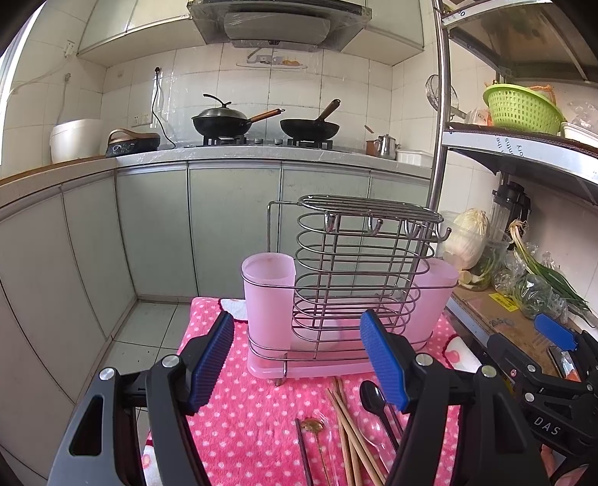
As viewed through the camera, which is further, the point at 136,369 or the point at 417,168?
the point at 417,168

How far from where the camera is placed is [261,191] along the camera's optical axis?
0.97m

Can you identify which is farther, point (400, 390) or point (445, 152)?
point (445, 152)

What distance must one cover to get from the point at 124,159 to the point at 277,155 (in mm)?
692

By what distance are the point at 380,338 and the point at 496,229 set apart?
0.74 meters

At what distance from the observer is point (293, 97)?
1319 millimetres

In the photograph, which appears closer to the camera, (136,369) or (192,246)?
(136,369)

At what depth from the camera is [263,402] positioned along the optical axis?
0.25 metres

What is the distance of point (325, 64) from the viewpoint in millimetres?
1251

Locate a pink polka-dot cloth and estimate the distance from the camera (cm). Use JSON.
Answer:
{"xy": [247, 412], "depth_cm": 23.5}

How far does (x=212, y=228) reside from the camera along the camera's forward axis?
99.6 cm

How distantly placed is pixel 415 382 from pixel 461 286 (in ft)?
1.88

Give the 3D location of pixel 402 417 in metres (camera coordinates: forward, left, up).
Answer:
(0.227, -0.136, -0.227)

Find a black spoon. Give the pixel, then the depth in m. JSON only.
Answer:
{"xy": [372, 397], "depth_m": 0.256}

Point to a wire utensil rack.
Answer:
(358, 262)

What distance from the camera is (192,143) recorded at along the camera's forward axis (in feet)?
4.32

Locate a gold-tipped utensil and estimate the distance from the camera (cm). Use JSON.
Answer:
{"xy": [312, 426], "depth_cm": 22.4}

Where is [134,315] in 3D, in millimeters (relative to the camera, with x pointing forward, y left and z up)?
(977, 856, -364)

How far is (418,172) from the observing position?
1029 mm

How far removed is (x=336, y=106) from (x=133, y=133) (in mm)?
915

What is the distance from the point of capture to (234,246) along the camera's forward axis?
104.3cm
